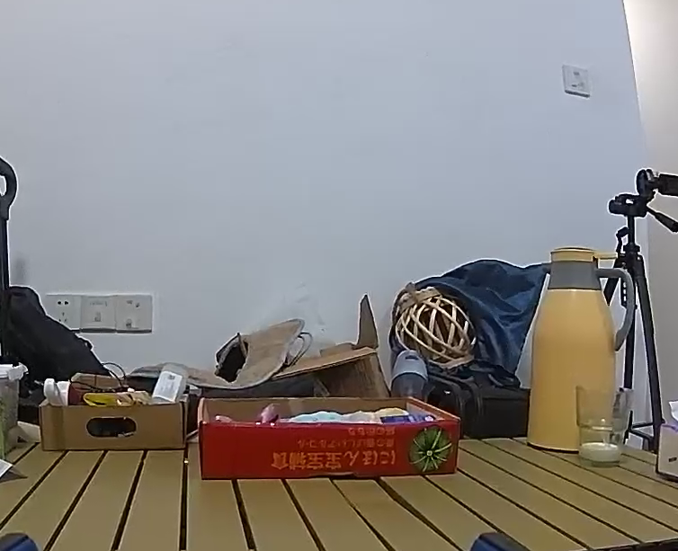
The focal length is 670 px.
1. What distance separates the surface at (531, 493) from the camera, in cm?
roughly 72.2 cm
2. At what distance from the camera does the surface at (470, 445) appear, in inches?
roughly 39.7 in
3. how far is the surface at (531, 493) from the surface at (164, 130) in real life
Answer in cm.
roughly 120.4 cm
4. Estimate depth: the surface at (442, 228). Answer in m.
roughly 1.687 m
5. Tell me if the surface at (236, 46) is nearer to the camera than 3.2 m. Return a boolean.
true
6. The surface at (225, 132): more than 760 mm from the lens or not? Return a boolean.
true
